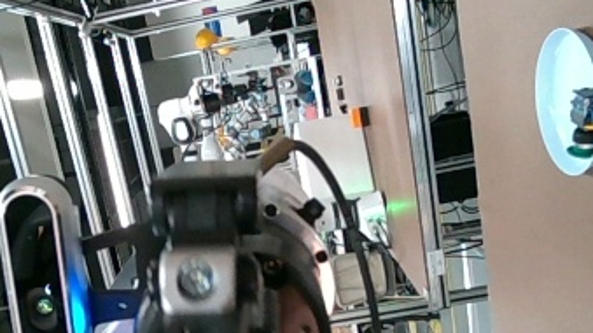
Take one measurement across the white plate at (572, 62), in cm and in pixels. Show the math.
Physical span ~ 17.8 cm
Edges: (574, 30), (574, 174)
Apparent span = 174 - 30 = 144 px
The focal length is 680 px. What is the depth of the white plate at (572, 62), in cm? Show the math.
Depth = focal length * physical span / apparent span = 680 * 17.8 / 144 = 84.1 cm
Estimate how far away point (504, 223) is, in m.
1.246
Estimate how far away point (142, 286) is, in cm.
26.8
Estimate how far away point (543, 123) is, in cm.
94.1
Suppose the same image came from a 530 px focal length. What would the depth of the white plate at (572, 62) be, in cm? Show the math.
Depth = focal length * physical span / apparent span = 530 * 17.8 / 144 = 65.5 cm
